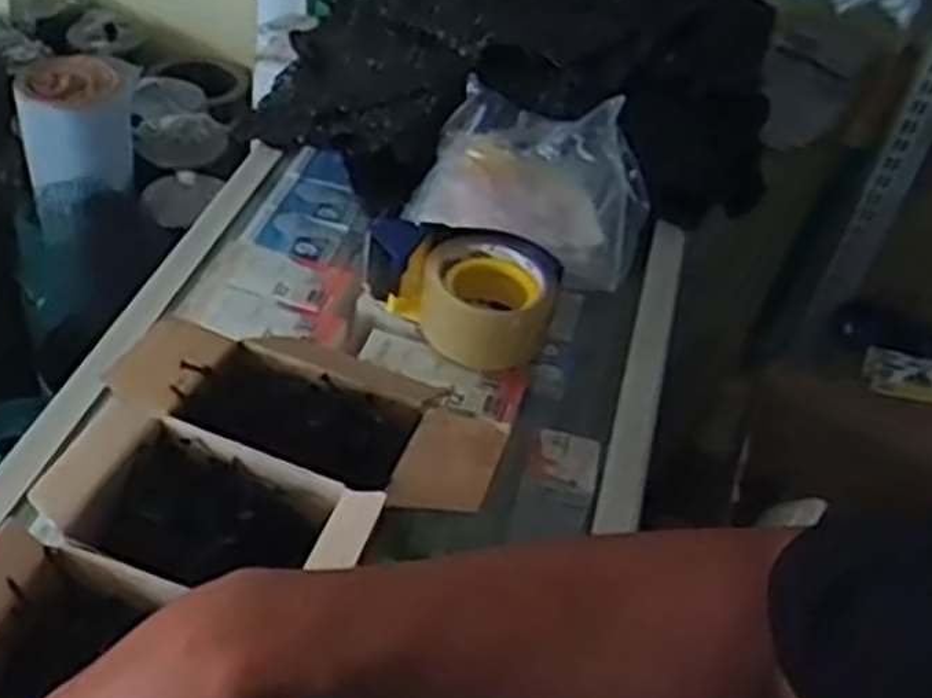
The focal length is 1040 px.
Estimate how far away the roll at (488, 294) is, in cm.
77.8
